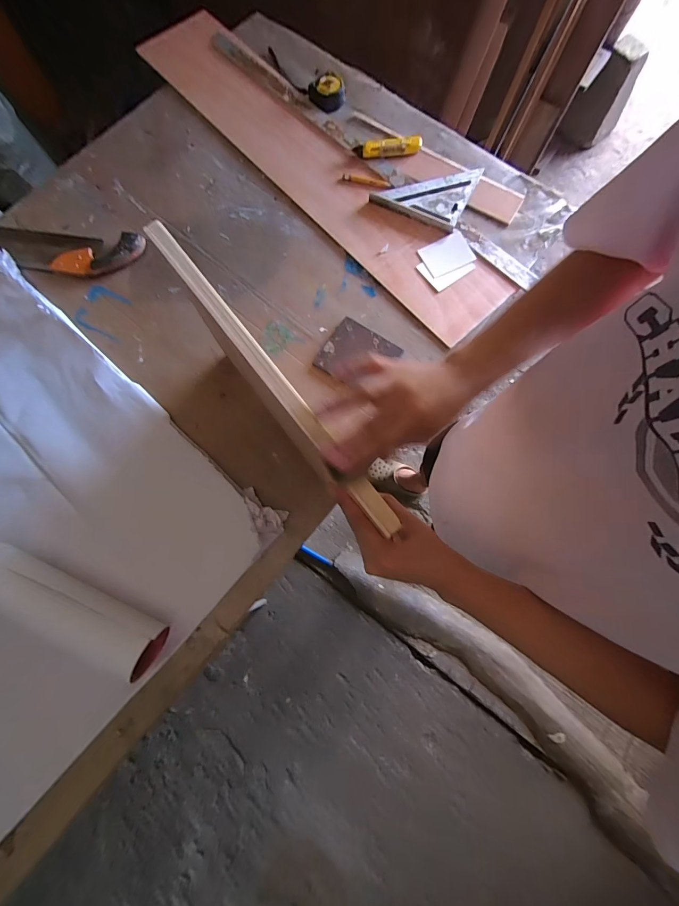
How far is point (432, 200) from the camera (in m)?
0.724
